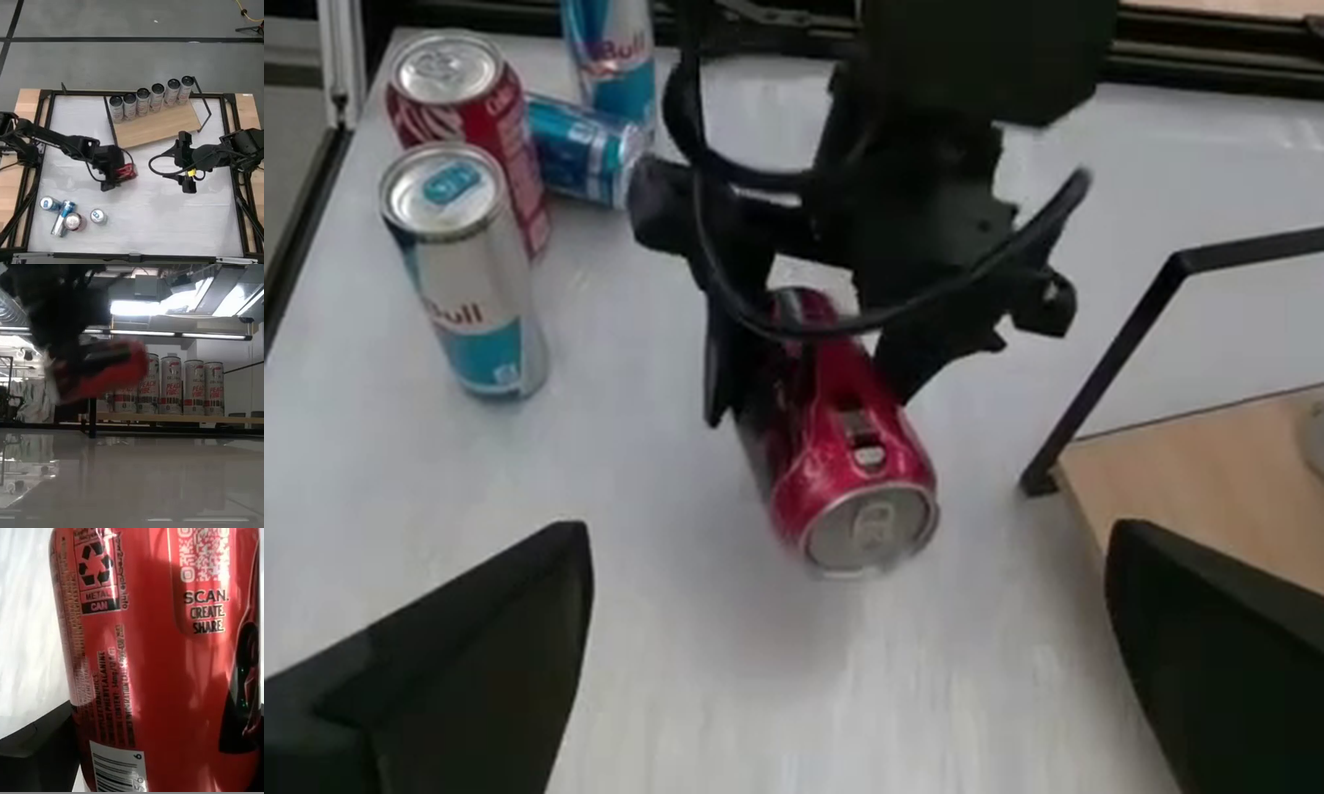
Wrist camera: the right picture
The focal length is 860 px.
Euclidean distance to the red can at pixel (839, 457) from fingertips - 8 in
